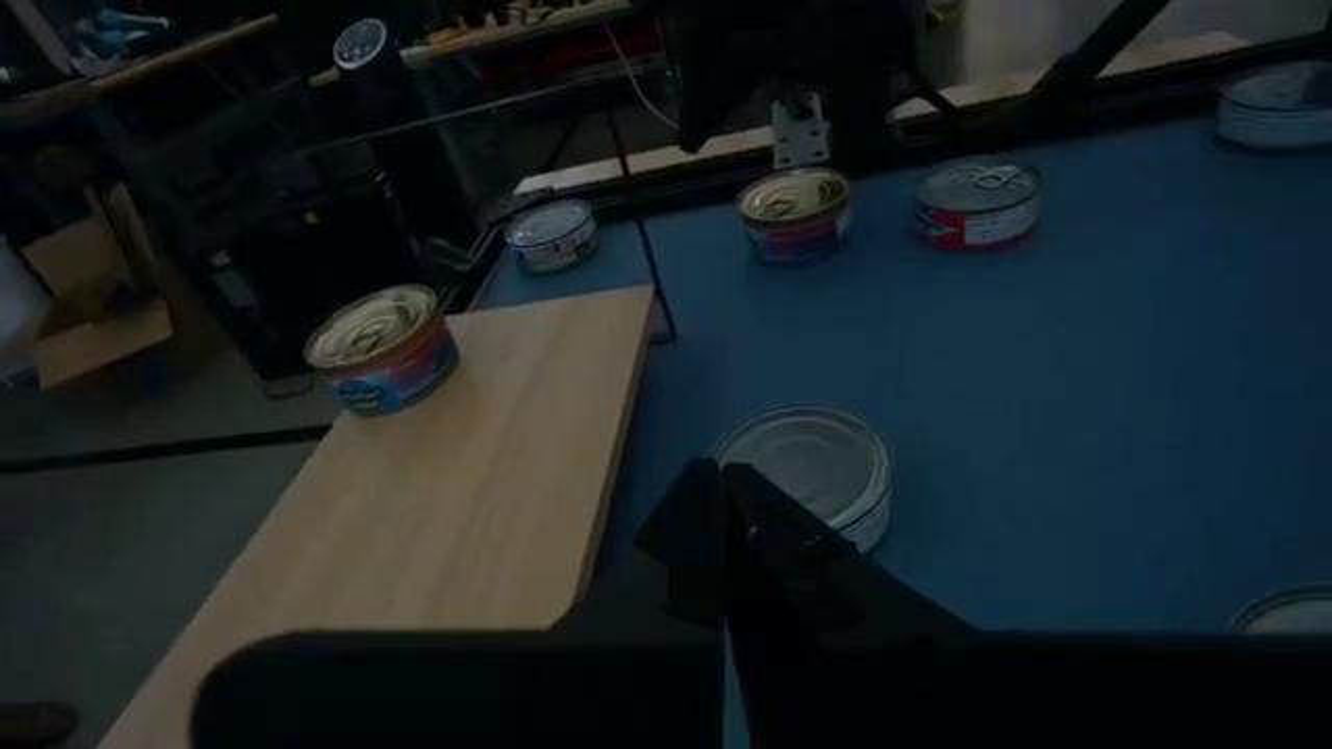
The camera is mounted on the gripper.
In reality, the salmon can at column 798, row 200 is 0.078 m wide.
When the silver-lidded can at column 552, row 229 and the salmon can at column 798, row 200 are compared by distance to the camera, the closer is the salmon can.
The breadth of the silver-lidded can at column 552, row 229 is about 0.077 m.
